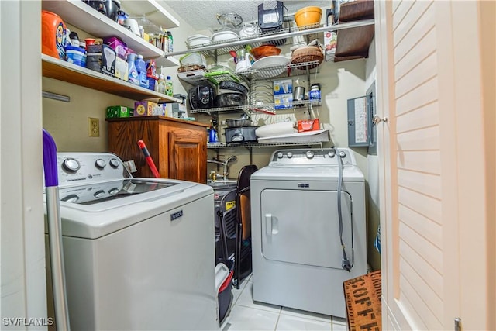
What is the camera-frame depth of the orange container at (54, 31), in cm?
113.1
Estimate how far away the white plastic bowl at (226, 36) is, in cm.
233.2
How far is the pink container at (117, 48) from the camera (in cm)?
153.4
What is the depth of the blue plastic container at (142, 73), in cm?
168.0
